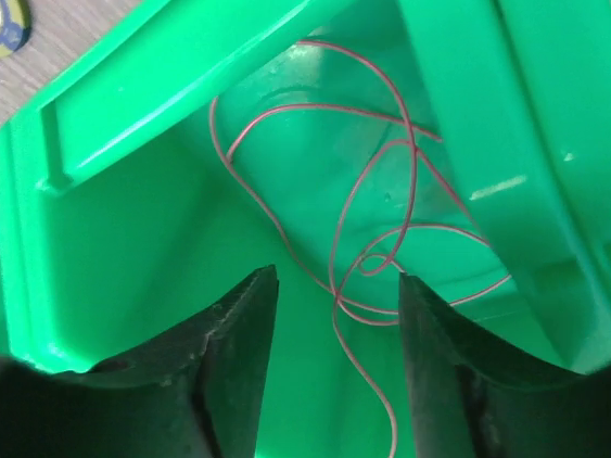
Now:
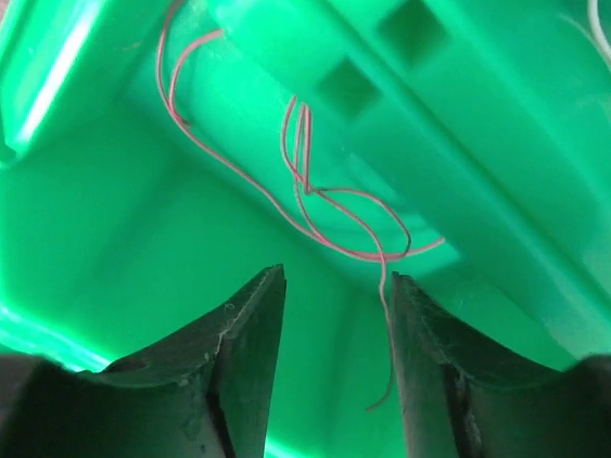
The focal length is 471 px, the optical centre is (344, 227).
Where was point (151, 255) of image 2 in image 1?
[192, 292]
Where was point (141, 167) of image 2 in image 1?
[183, 200]
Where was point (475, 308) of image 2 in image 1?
hidden
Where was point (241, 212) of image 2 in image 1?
[265, 245]
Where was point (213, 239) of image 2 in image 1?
[242, 273]
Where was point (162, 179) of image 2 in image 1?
[200, 212]
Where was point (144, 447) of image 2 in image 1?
on the gripper
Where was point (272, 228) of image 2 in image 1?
[291, 260]
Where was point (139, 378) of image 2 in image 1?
on the gripper
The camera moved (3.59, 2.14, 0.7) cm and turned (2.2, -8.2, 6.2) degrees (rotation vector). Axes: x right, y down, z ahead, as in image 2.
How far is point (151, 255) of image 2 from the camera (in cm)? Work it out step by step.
Same point in image 1: (192, 292)
Lens distortion: small
Without the rotation = (192, 292) rotated by (-2.2, 8.2, -6.2) degrees = (271, 320)
Parallax in x = 271 − 151 = 120 px
Pixels from centre = 271 − 344 = -73 px
Depth = (focal length × move right − pixels from centre × move ahead) ÷ parallax = (471 × 3.59 − (-73) × 0.7) ÷ 120 = (1690.89 − (-51.1)) ÷ 120 = 1741.99 ÷ 120 = 14.5 cm
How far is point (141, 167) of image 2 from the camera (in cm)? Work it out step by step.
Same point in image 1: (183, 200)
Lens distortion: small
Without the rotation = (183, 200) rotated by (-2.2, 8.2, -6.2) degrees = (254, 232)
Parallax in x = 254 − 141 = 113 px
Pixels from centre = 254 − 344 = -90 px
Depth = (focal length × move right − pixels from centre × move ahead) ÷ parallax = (471 × 3.59 − (-90) × 0.7) ÷ 113 = (1690.89 − (-63)) ÷ 113 = 1753.89 ÷ 113 = 15.5 cm
